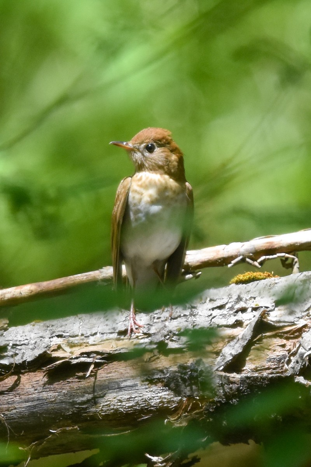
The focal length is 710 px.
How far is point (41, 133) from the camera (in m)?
0.38
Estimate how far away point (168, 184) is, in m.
0.49
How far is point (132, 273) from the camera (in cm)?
51.5
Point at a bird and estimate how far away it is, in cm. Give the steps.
Pixel: (151, 217)
Opposite edges: (139, 331), (158, 129)
Apparent size = √((158 − 139)² + (331 − 129)²) = 203 px
Actual size ≈ 13.8 cm
Distance = focal length × actual size ÷ apparent size = 710 × 13.8 ÷ 203 = 48.3 cm
